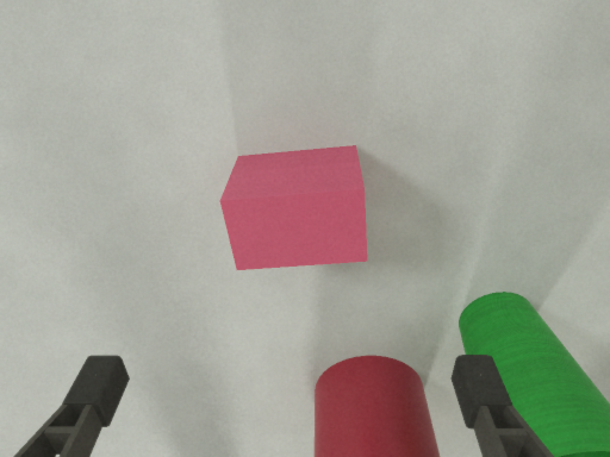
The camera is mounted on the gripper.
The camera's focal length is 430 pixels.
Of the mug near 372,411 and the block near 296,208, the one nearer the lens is the block.
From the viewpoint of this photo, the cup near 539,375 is 0.21 m away.
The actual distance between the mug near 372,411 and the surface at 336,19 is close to 0.22 m.
